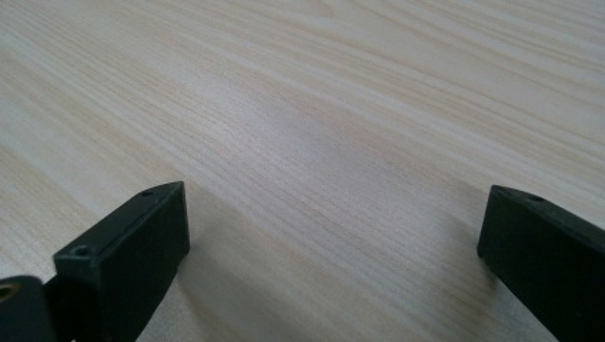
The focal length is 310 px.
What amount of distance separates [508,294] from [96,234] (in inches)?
4.35

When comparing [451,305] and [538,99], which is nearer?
[451,305]

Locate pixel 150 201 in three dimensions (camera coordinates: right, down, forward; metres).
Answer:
(-0.033, 0.007, 0.068)

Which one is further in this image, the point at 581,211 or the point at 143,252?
the point at 581,211

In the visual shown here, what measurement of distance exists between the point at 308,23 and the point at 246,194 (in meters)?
0.09

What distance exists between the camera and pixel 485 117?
12.3 cm

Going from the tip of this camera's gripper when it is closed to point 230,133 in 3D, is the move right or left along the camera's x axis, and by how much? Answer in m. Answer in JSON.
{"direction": "left", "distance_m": 0.036}

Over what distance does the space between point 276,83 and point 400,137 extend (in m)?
0.06

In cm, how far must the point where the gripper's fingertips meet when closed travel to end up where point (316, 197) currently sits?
0.6

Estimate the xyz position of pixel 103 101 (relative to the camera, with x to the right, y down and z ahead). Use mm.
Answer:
(-82, -28, 127)

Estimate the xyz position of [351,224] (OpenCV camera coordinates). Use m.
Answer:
(0.017, 0.018, 0.104)

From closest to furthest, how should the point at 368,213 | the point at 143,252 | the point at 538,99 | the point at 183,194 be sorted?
the point at 143,252, the point at 183,194, the point at 368,213, the point at 538,99

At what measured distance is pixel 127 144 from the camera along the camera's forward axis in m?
0.12

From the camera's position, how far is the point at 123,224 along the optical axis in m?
0.06

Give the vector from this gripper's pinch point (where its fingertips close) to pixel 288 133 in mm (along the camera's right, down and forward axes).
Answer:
(-14, -21, 8)

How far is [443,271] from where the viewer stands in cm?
9.7

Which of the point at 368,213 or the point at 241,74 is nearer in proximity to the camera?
the point at 368,213

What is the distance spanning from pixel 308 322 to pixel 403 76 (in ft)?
0.34

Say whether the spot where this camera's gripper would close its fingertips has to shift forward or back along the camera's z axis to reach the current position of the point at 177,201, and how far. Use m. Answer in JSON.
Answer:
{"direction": "back", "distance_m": 0.037}

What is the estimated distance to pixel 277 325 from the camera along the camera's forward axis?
3.54 inches

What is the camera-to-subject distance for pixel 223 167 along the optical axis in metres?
0.11

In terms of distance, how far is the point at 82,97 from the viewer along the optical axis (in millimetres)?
128

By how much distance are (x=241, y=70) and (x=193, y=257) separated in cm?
8.0

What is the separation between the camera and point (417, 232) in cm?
10.2

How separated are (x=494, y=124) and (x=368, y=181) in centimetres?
5.8

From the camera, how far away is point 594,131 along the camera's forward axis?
12.0 cm

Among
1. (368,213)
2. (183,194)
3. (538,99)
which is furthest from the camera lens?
(538,99)
